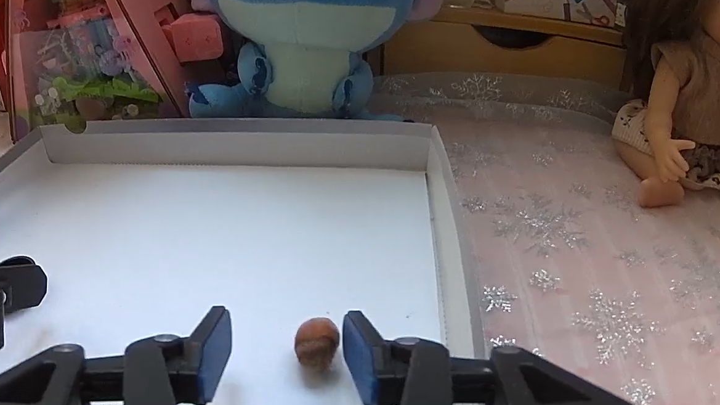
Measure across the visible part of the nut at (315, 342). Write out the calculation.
Real span ≈ 2.2 cm
Endpoints: (306, 369), (325, 317)
Span in pixels = sqrt((325 - 306)^2 + (369 - 317)^2) = 55 px
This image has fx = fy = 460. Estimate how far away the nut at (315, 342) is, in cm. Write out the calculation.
Depth = focal length * real span / span in pixels = 460 * 2.2 / 55 = 18.4 cm
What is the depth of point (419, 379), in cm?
7.8
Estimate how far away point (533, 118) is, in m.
0.335
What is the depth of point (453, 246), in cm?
19.7
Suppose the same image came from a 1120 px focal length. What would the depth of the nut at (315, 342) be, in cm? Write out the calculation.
Depth = focal length * real span / span in pixels = 1120 * 2.2 / 55 = 44.8 cm
